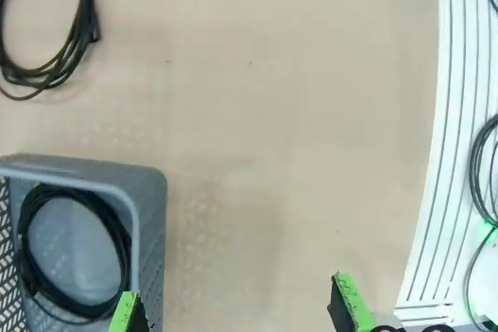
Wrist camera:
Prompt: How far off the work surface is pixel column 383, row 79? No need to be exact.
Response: Around 0.00 metres

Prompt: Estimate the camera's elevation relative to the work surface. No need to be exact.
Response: Around 0.34 metres

